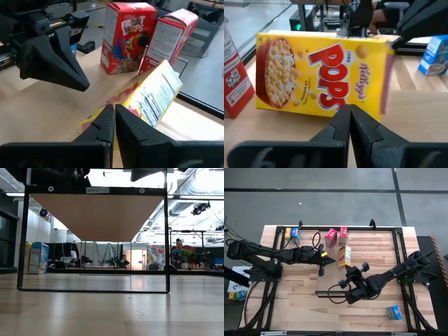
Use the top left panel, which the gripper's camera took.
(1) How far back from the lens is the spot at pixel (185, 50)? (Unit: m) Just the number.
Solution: 3.009
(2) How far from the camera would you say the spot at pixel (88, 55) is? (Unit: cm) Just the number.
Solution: 34.3
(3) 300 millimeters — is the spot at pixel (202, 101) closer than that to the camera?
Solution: No.
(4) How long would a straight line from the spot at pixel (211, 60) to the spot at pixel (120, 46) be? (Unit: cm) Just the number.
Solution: 314.6
